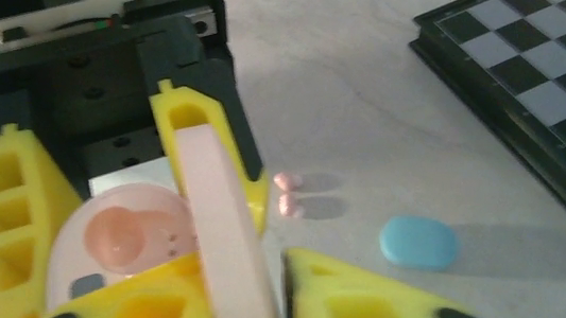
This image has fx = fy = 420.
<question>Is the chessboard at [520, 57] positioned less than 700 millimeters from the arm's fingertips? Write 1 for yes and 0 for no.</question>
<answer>1</answer>
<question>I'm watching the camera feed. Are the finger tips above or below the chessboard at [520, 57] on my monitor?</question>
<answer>below</answer>
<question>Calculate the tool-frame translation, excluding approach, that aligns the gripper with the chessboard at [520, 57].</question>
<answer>right by 269 millimeters, down by 62 millimeters</answer>
